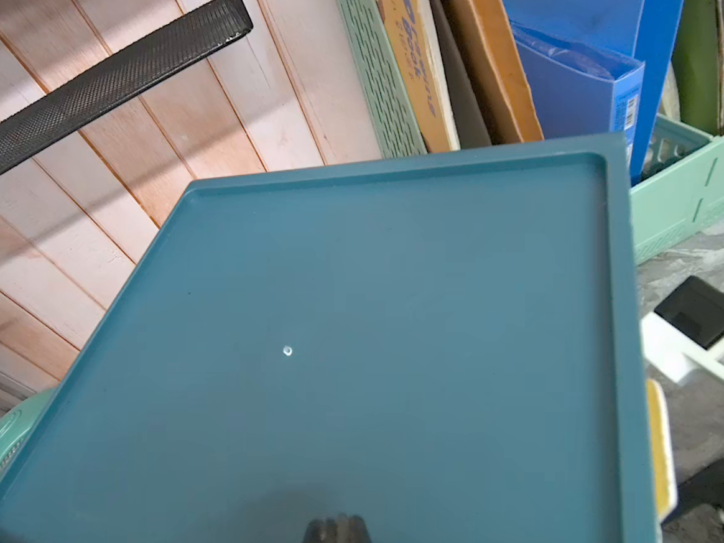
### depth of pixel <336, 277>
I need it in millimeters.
153

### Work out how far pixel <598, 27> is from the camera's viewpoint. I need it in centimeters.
27.5

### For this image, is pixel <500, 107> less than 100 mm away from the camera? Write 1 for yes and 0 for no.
0

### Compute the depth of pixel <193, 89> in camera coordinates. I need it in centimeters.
40.5

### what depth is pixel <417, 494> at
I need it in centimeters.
10.0

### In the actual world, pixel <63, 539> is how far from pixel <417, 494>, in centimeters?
11.2

